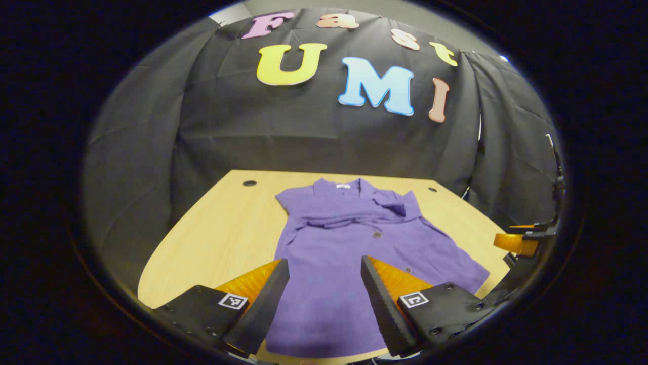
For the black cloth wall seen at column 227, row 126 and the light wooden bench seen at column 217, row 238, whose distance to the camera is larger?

The black cloth wall

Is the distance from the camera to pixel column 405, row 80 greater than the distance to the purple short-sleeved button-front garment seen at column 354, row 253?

Yes

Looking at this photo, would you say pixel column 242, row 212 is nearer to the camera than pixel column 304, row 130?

Yes

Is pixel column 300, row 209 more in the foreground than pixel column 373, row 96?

Yes

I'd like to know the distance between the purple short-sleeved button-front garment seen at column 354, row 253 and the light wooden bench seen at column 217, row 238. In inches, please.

About 12.5 inches

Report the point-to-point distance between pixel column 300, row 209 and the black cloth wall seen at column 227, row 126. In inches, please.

About 24.4 inches

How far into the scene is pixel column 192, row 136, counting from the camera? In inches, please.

About 25.2 inches

